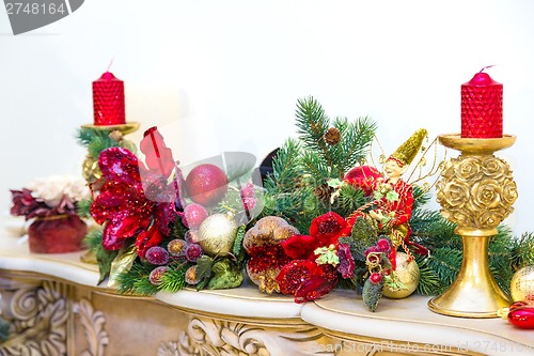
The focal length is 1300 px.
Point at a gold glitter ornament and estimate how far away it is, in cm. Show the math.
Location: (403, 278)
Edges: (395, 298), (408, 256)
Apparent span = sqrt((408 - 395)^2 + (298 - 256)^2) = 44 px
Actual span ≈ 5.4 cm
Depth = focal length * actual span / apparent span = 1300 * 5.4 / 44 = 159.5 cm
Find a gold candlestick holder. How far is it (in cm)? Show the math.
Location: (475, 220)
Edges: (471, 316), (477, 139)
Apparent span = sqrt((477 - 471)^2 + (316 - 139)^2) = 177 px
Actual span ≈ 20.4 cm
Depth = focal length * actual span / apparent span = 1300 * 20.4 / 177 = 149.8 cm
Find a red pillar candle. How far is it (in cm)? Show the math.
Location: (482, 107)
Edges: (481, 71), (481, 137)
Apparent span = 137 - 71 = 66 px
Actual span ≈ 7.6 cm
Depth = focal length * actual span / apparent span = 1300 * 7.6 / 66 = 149.7 cm
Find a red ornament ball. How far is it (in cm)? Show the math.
Location: (206, 184)
Edges: (185, 186), (228, 183)
Apparent span = sqrt((228 - 185)^2 + (186 - 183)^2) = 43 px
Actual span ≈ 5.6 cm
Depth = focal length * actual span / apparent span = 1300 * 5.6 / 43 = 169.3 cm
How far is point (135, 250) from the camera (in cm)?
172.2
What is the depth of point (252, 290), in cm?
165.6
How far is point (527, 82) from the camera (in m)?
1.93
